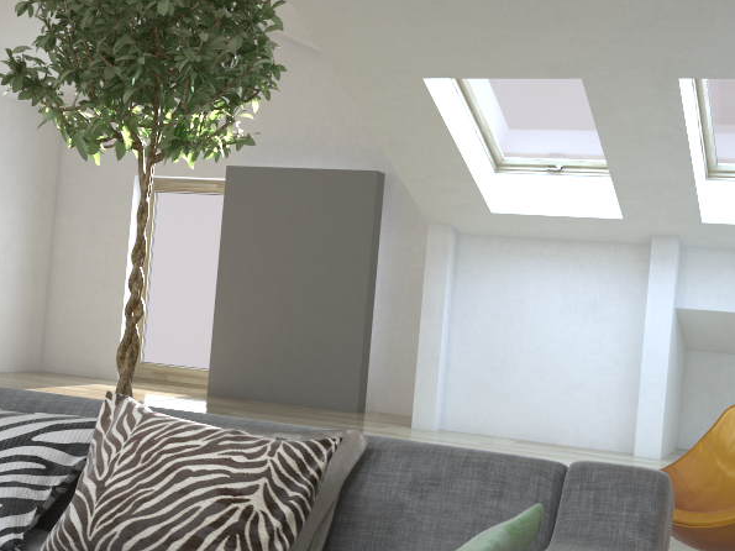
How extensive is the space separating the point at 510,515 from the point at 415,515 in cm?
20

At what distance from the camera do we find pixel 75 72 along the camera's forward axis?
294cm

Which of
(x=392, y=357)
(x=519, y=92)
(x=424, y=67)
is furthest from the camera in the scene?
(x=392, y=357)

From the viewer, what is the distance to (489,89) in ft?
25.6

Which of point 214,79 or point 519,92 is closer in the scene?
point 214,79

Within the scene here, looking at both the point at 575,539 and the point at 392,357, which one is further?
the point at 392,357

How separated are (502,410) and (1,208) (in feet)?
18.4

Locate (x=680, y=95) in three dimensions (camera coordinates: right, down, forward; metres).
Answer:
(1.91, -1.10, 6.66)

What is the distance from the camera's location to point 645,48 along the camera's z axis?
632 cm

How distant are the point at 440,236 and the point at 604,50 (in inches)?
117

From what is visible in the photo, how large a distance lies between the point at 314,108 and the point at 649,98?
466cm

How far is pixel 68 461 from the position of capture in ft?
8.01

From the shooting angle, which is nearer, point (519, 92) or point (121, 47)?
point (121, 47)

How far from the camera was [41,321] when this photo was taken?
1188 centimetres

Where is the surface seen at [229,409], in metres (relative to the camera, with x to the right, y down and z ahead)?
(-1.19, 1.15, 9.44)

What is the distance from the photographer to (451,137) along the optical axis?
25.5 ft

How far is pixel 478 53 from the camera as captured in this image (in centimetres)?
676

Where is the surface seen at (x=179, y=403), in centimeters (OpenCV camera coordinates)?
(-164, 112, 963)

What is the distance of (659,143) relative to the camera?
284 inches

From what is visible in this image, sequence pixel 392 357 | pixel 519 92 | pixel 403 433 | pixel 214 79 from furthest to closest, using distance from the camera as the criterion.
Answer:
pixel 392 357
pixel 403 433
pixel 519 92
pixel 214 79

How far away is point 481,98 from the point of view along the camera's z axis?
7941 mm

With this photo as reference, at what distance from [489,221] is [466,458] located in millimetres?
6710

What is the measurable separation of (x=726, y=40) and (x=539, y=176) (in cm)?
265
